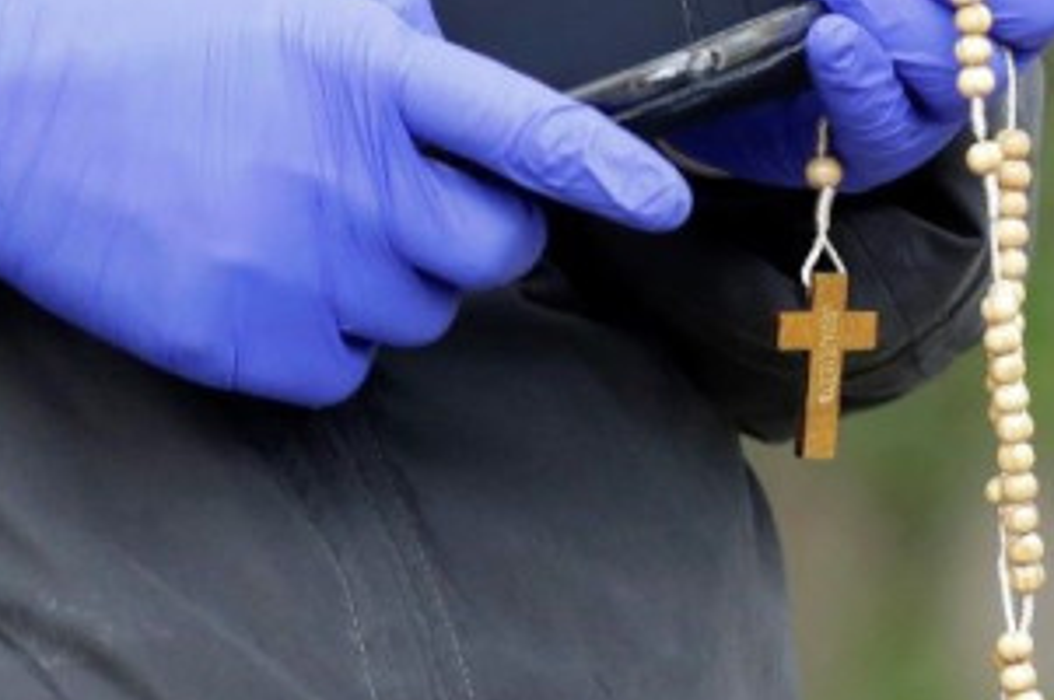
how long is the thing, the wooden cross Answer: A ruler laid along the wooden cross would read about 0.04m.
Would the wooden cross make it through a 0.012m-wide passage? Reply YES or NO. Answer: NO.
